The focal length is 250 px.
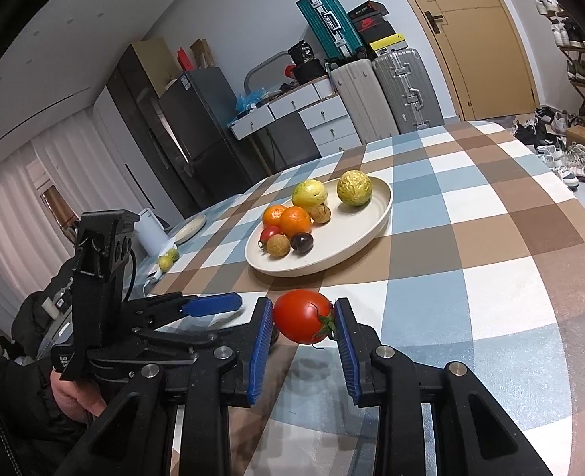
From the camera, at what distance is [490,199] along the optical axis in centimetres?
21.0

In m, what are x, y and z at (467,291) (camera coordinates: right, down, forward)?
(0.134, 0.041, 0.151)

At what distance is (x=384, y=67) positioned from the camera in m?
1.425

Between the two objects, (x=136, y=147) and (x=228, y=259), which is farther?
(x=136, y=147)

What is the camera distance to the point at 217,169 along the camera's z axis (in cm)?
261.8

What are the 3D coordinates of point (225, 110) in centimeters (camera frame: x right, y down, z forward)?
(-73.5, -137.8, 235.0)

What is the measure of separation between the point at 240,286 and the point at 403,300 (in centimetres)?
21.3

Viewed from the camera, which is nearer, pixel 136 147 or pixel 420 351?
pixel 420 351

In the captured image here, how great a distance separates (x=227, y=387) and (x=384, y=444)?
0.160 feet

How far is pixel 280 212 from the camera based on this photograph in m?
0.365

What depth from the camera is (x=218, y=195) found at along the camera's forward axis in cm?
291.0

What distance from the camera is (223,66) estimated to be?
237.8cm

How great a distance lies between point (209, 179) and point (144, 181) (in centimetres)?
138.6

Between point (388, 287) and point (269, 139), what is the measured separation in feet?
9.105

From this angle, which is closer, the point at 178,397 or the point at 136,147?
the point at 178,397

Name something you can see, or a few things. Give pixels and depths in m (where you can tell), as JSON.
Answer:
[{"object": "red tomato", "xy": [303, 322], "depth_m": 0.114}, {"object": "yellow-green fruit", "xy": [169, 259]}, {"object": "cream plate", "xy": [367, 225]}]

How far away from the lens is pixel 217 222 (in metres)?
0.655

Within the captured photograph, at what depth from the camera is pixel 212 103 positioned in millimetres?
2208
